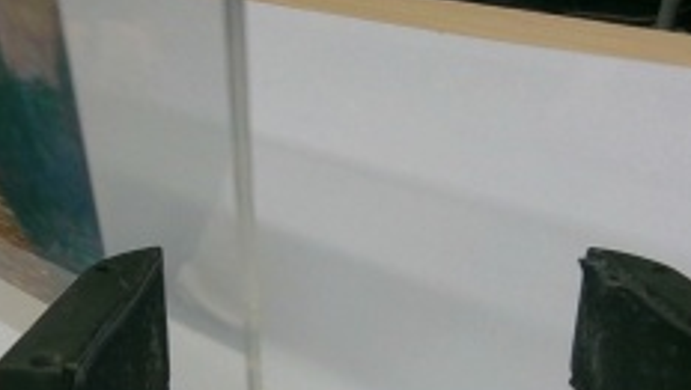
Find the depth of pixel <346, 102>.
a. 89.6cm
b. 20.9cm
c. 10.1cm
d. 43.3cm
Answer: d
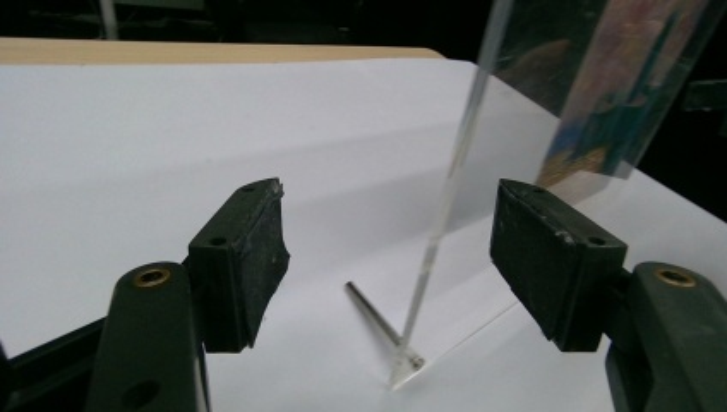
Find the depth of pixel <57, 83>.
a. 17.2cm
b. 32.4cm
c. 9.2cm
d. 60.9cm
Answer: b
